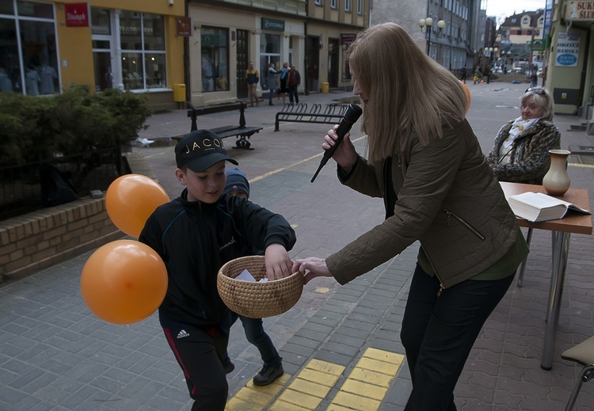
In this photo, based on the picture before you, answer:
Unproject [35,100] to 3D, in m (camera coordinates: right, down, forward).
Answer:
(-2.82, -1.13, 5.75)

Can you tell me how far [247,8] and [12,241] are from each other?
2164 cm

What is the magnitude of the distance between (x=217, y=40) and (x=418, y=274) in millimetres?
22275

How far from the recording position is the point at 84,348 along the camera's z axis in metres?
3.84

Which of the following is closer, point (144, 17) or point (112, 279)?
point (112, 279)

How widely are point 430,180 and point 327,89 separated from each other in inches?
1240

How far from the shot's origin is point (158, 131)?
49.1 feet

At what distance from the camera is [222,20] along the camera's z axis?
23.1 meters

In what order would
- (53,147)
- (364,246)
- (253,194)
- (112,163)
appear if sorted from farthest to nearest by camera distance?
(253,194), (112,163), (53,147), (364,246)

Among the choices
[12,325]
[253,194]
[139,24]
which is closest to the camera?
[12,325]

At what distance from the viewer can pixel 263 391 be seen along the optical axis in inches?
130

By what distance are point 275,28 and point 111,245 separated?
26.5 metres

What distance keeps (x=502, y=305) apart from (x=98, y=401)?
3.22m

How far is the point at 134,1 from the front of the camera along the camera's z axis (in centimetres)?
1828

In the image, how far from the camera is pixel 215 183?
7.93 feet

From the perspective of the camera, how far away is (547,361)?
3512mm

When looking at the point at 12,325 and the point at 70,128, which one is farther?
the point at 70,128

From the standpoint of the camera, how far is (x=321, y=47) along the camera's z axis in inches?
1281

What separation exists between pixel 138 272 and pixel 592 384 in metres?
2.90

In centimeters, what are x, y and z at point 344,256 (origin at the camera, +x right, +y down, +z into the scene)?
(19, 20, 213)

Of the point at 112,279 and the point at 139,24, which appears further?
the point at 139,24

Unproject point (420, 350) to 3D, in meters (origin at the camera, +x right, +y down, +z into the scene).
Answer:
(0.56, 0.65, 2.41)

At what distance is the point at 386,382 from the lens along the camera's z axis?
11.2 feet
